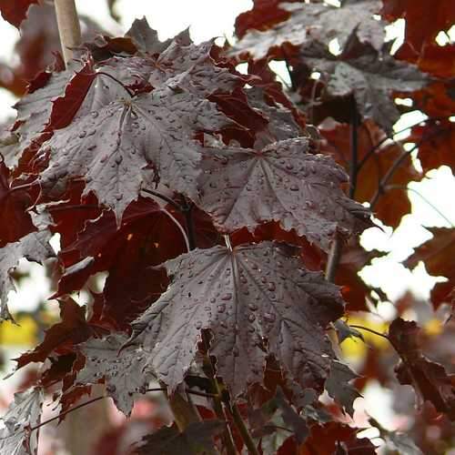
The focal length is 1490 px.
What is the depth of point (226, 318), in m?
0.92
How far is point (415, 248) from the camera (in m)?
1.25
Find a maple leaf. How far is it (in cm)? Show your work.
Location: (240, 315)
Edge pixels: (133, 324), (340, 313)
Apparent size = sqrt((340 - 133)^2 + (324 - 313)^2) = 207 px
Actual size ≈ 13.0 cm
Distance = focal length * actual size / apparent size = 1490 * 13.0 / 207 = 93.6 cm
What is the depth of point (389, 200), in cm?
137.6
